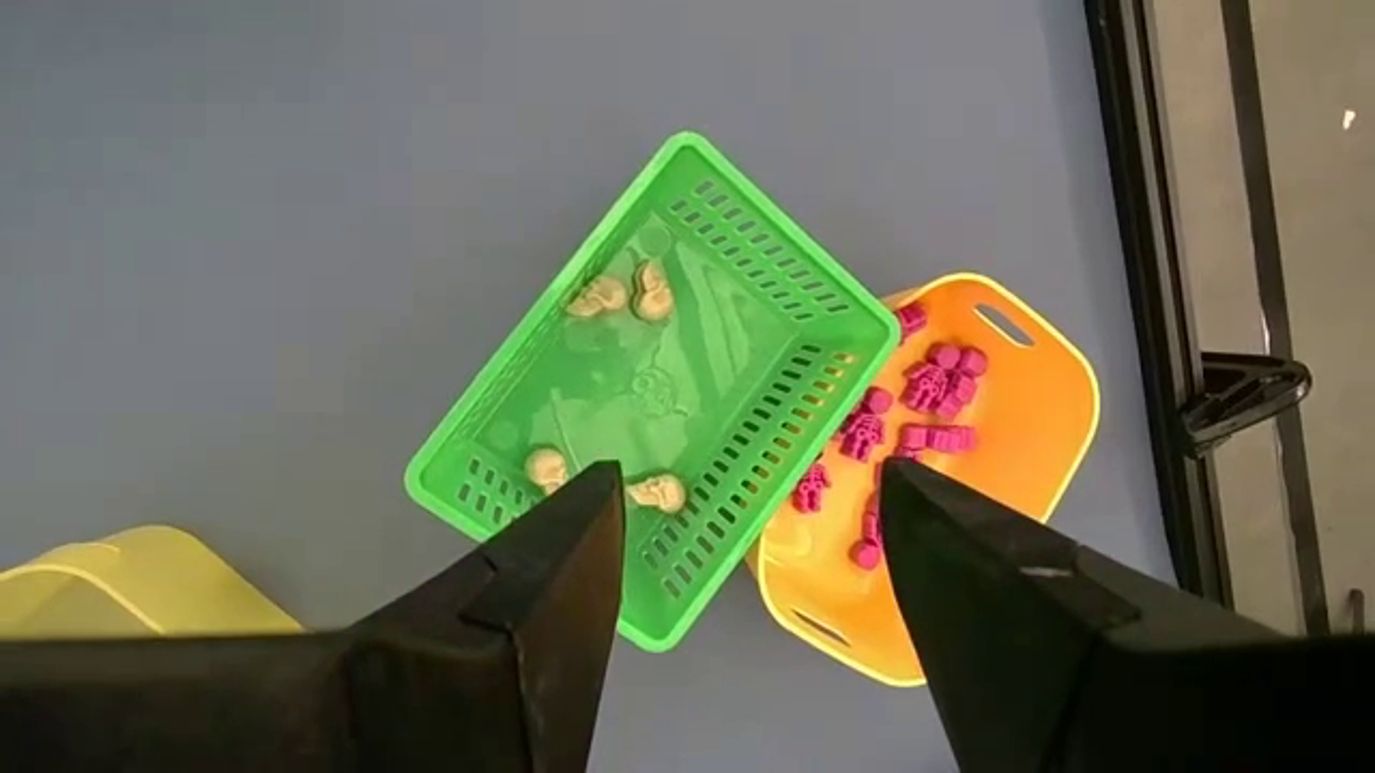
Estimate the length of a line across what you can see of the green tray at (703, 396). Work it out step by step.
Actual size ~ 11.2 cm
Edge pixels: (536, 301), (786, 494)
Size in the image = sqrt((786 - 536)**2 + (494 - 301)**2) = 316 px
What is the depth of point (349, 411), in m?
0.266
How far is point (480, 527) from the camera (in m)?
0.228
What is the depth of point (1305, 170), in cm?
120.7
